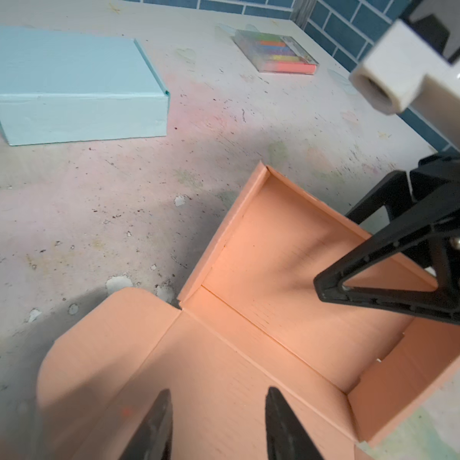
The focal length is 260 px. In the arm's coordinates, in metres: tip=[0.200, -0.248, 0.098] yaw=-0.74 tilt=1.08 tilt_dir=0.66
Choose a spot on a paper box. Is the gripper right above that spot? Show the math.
Paper box: pixel (69, 87)
Spot straight below the gripper: (184, 412)
Offset right in the picture ~ -0.119 m
Offset up in the picture ~ 0.233 m
Picture right, in the arm's axes = (cos(yaw), sin(yaw)) = (cos(-0.74), sin(-0.74)) = (0.738, -0.674)
Picture up, in the arm's axes = (-sin(yaw), cos(yaw)) = (0.674, 0.738)
Move = offset right * picture right + offset up * picture up = -0.119 * (0.738, -0.674) + 0.233 * (0.674, 0.738) = (0.069, 0.252) m
Target = tip + move = (0.200, -0.248) + (0.069, 0.252) = (0.269, 0.004) m
Distance to move = sqrt(0.069**2 + 0.252**2) = 0.261 m
Lined up (within 0.02 m)? 0.261 >= 0.02, so no
